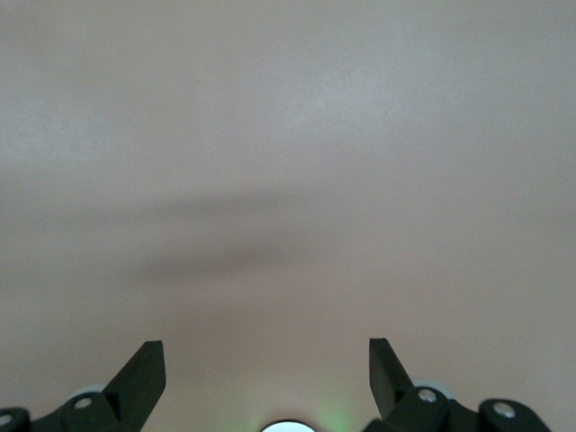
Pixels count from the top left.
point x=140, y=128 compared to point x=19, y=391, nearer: point x=140, y=128
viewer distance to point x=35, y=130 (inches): 23
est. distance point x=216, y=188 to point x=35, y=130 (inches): 13
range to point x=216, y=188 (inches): 24
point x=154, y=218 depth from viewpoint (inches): 25
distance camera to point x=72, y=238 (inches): 25
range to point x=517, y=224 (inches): 24
